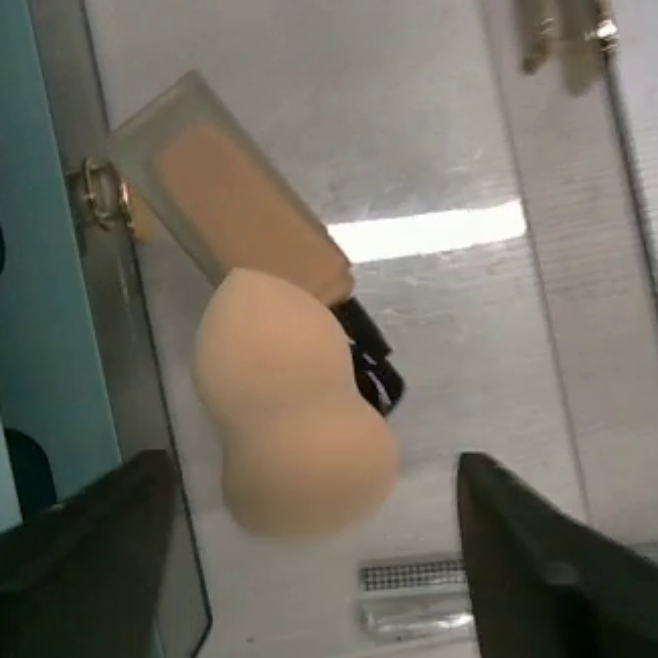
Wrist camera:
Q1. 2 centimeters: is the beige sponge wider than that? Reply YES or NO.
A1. YES

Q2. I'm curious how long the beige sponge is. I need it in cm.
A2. 6.3 centimeters

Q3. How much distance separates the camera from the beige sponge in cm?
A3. 17.4 centimeters

